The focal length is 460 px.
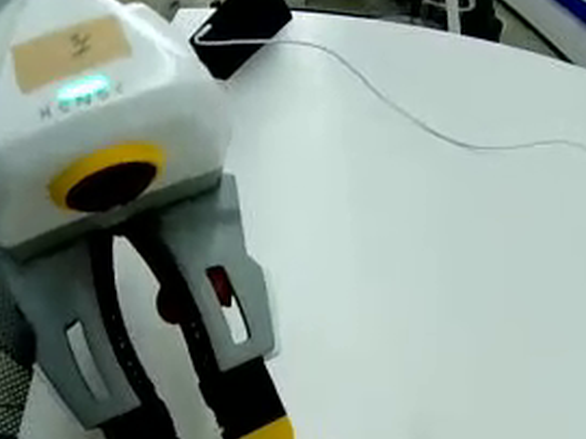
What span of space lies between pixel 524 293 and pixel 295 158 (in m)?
0.213

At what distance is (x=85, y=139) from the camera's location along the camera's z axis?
86 millimetres

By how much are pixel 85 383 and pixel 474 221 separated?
31.5 cm

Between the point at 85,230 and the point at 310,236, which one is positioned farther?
the point at 310,236

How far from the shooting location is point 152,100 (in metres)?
0.091

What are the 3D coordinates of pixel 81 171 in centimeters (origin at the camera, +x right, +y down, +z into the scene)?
(-4.4, -1.1, 8.9)

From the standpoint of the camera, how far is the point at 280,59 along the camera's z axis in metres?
0.522

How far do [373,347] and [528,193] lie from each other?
9.35 inches

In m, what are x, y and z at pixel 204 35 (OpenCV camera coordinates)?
(-0.086, -0.186, 0.428)

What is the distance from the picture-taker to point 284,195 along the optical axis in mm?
349

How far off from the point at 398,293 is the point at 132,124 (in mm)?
239

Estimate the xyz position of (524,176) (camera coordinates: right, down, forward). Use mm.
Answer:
(227, -46, 408)

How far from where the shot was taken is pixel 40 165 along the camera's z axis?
0.084 meters

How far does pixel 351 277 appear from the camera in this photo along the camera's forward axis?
0.299 meters

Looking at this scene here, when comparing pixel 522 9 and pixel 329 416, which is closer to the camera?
pixel 329 416

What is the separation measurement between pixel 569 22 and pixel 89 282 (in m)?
3.633

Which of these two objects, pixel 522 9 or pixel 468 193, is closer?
pixel 468 193

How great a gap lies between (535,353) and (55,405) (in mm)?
302

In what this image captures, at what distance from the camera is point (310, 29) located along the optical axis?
60.2cm

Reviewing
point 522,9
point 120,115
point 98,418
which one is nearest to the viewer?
point 120,115

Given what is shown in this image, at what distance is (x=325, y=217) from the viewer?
1.105ft

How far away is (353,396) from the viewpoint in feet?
0.786

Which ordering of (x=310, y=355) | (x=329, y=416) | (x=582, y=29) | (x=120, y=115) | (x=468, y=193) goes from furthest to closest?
(x=582, y=29) → (x=468, y=193) → (x=310, y=355) → (x=329, y=416) → (x=120, y=115)
